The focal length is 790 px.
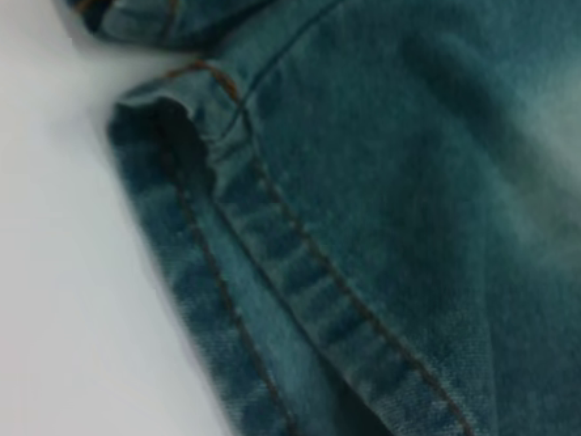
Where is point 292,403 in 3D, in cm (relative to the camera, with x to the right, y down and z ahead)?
(0.1, 4.7, 20.4)

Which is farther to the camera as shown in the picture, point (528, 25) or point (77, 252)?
point (528, 25)

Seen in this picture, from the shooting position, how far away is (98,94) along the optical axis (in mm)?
213

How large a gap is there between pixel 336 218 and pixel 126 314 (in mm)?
63

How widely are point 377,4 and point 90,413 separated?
5.57 inches

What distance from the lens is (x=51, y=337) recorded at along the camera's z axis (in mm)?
190

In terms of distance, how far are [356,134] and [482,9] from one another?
69 mm

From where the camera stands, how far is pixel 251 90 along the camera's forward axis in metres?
0.209

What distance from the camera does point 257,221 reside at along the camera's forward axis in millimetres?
214

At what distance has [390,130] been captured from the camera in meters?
0.238

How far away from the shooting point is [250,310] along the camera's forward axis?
0.207m

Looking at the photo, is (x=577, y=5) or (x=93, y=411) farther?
(x=577, y=5)

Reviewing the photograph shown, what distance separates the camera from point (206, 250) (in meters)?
0.208

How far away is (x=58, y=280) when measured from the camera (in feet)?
0.639

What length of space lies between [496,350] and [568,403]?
0.026m

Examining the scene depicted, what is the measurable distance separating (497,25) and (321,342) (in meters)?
0.128

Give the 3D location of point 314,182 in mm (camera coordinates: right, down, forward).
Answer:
(7, -10, 223)

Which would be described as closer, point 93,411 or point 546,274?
point 93,411

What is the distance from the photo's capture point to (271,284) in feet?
0.693

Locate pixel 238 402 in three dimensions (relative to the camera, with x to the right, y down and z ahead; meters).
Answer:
(-0.013, 0.045, 0.200)

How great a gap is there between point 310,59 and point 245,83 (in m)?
0.029
